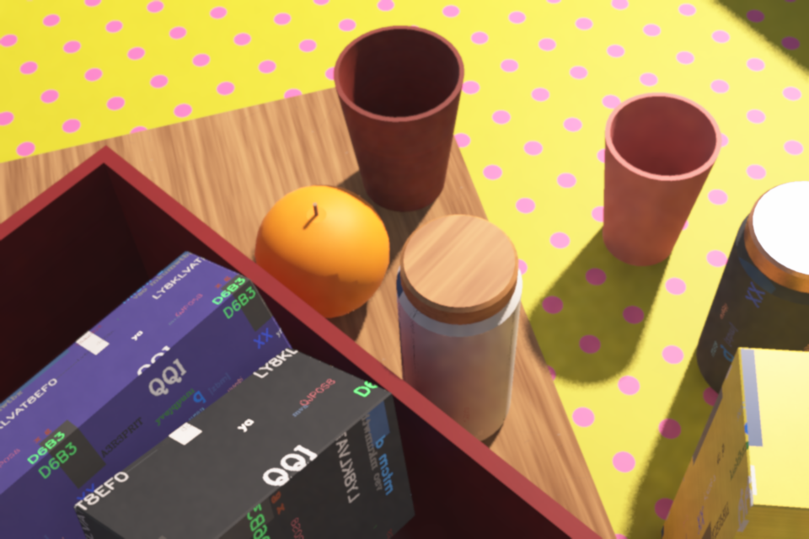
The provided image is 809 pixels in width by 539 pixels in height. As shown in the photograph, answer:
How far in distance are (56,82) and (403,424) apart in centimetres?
42.9

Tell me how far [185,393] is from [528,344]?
0.849ft

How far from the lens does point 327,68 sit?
838mm

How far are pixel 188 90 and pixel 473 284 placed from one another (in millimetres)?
366

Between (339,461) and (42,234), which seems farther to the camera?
(42,234)

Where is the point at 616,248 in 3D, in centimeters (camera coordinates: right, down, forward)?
(13.5, -1.4, 72.7)

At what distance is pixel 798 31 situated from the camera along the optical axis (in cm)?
84.5

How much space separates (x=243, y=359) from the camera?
0.525m

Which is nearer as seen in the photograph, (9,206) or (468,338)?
(468,338)

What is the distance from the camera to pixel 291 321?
58.5 centimetres

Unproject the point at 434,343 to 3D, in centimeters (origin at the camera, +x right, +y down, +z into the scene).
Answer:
(1.5, 3.7, 56.6)

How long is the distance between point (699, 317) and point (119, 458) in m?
0.378

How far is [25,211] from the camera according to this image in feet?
2.029

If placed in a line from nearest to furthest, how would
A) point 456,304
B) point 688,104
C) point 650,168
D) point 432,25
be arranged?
point 456,304
point 688,104
point 650,168
point 432,25

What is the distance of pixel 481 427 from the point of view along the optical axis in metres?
0.645

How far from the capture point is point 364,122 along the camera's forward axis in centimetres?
67.9

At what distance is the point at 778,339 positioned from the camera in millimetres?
603
